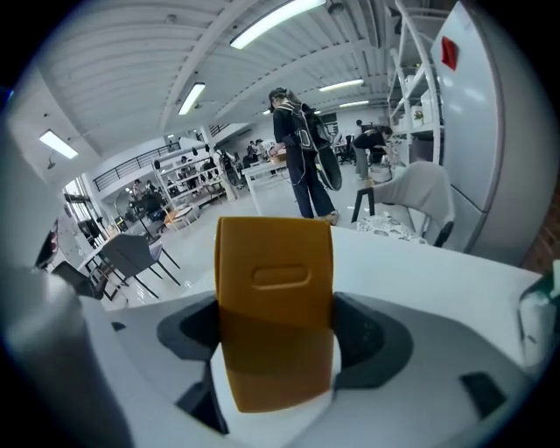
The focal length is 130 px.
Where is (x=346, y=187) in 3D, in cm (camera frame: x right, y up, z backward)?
(138.0, 83.5, -255.1)

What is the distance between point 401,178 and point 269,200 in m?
2.533

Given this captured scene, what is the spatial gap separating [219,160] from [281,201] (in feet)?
6.601

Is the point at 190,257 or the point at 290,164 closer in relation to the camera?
the point at 290,164

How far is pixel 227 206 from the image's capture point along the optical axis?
3333 millimetres

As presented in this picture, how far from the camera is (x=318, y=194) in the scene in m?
1.506

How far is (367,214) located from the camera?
1652mm

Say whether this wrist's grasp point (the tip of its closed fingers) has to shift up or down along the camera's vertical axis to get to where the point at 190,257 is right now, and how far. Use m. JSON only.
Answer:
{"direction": "down", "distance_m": 0.403}

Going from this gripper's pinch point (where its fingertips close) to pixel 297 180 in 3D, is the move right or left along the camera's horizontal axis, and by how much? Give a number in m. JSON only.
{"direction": "right", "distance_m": 0.182}

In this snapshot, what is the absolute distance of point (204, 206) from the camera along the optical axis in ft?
13.444

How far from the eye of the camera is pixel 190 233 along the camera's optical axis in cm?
252.5

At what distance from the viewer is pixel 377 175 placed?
5.865ft

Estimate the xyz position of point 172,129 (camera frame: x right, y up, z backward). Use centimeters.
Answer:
(-356.1, 322.3, -305.7)

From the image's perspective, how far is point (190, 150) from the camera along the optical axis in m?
3.498

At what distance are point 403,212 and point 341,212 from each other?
899 mm

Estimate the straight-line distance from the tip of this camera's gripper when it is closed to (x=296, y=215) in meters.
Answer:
1.994

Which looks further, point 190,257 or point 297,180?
point 190,257

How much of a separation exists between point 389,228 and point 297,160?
3.415 ft

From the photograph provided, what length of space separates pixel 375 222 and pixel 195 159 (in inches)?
191.33

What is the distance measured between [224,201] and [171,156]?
2.439 m

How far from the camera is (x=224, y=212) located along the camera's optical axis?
3.040m

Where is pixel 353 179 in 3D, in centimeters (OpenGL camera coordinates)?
(176.3, 116.9, -291.6)

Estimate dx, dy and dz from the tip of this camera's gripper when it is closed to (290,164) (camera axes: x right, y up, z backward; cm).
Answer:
(10.4, 71.8, -122.3)

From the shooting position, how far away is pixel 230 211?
296.6 cm
